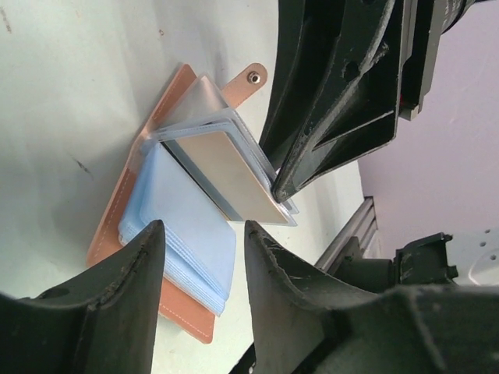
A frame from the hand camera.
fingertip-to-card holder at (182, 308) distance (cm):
6
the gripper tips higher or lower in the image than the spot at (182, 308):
higher
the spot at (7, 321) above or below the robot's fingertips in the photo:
below
